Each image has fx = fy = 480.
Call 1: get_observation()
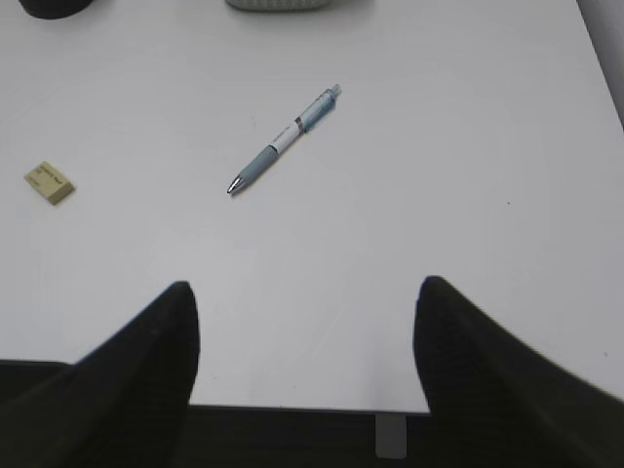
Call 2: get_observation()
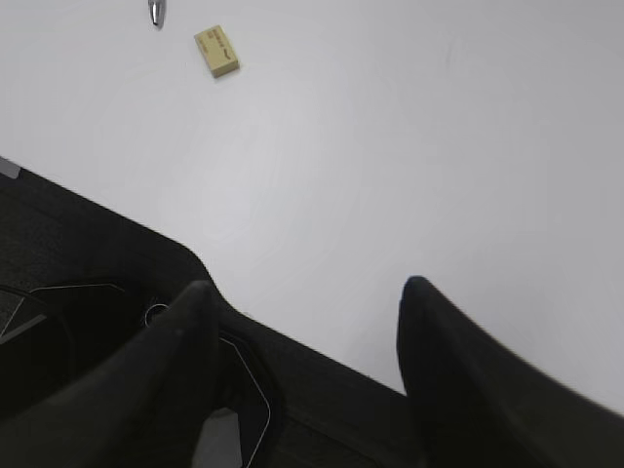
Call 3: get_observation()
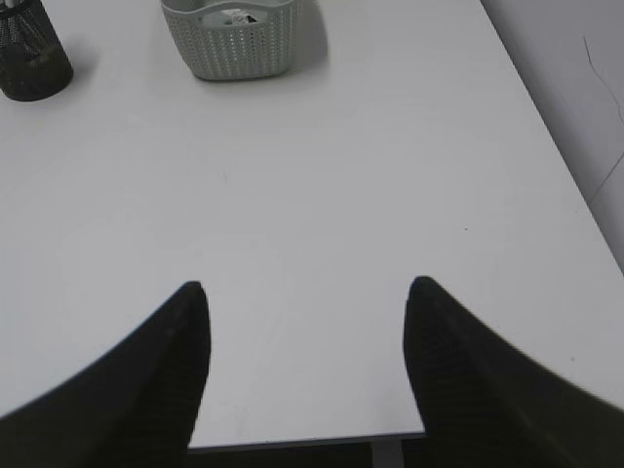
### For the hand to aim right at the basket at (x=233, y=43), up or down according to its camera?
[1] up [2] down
[1]

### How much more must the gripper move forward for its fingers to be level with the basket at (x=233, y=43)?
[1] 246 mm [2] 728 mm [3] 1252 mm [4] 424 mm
[4]

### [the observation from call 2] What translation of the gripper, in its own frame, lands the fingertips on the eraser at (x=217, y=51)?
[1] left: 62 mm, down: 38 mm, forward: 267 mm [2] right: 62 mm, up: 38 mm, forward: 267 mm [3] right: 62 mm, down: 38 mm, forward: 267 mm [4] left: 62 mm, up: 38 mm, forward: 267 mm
[4]

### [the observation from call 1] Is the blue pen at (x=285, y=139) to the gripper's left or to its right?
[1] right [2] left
[2]

